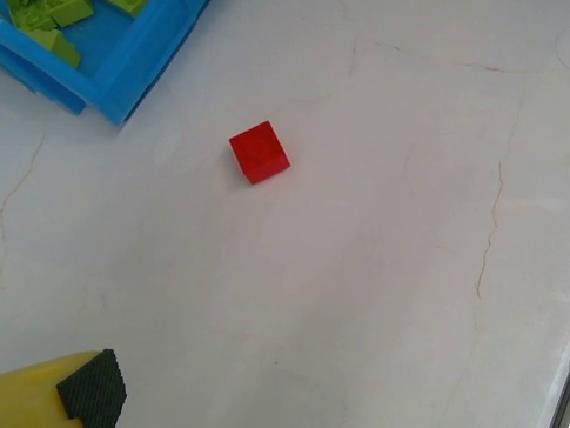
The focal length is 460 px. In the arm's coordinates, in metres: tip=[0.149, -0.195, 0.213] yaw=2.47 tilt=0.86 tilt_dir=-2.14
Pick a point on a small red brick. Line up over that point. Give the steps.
Small red brick: pixel (259, 152)
Going straight down, the gripper lands at: (384, 390)
Error right in the image ~ -0.079 m
Error up in the image ~ 0.152 m
Image right, in the arm's axes = (cos(yaw), sin(yaw)) = (cos(2.47), sin(2.47)) = (-0.783, 0.622)
Image up, in the arm's axes = (-sin(yaw), cos(yaw)) = (-0.622, -0.783)
Move = error right * image right + error up * image up = -0.079 * (-0.783, 0.622) + 0.152 * (-0.622, -0.783) = (-0.033, -0.168) m
Target = tip + move = (0.149, -0.195) + (-0.033, -0.168) = (0.116, -0.363) m
Length of the move = sqrt((-0.033)**2 + (-0.168)**2) = 0.171 m
Lined up to begin with (within 0.02 m)? 0.171 >= 0.02, so no
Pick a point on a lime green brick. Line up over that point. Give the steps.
Lime green brick: pixel (49, 37)
Going straight down, the gripper lands at: (384, 390)
Error right in the image ~ -0.255 m
Error up in the image ~ 0.263 m
Image right, in the arm's axes = (cos(yaw), sin(yaw)) = (cos(2.47), sin(2.47)) = (-0.783, 0.622)
Image up, in the arm's axes = (-sin(yaw), cos(yaw)) = (-0.622, -0.783)
Move = error right * image right + error up * image up = -0.255 * (-0.783, 0.622) + 0.263 * (-0.622, -0.783) = (0.036, -0.365) m
Target = tip + move = (0.149, -0.195) + (0.036, -0.365) = (0.185, -0.560) m
Length of the move = sqrt(0.036**2 + (-0.365)**2) = 0.367 m
Lined up to begin with (within 0.02 m)? 0.367 >= 0.02, so no
